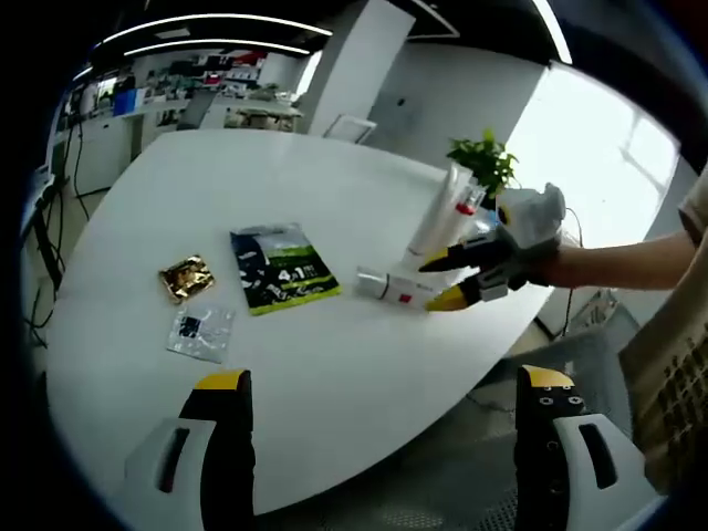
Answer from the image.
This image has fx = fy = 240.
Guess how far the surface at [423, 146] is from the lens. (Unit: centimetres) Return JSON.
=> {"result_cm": 269.8}
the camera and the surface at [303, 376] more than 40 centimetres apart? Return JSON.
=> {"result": false}
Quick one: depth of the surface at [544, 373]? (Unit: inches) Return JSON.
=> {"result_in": 3.3}
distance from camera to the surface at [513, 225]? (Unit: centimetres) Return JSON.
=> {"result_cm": 21.3}
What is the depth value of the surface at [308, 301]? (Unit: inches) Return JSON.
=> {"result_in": 10.2}
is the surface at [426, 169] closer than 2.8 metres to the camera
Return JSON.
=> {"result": true}
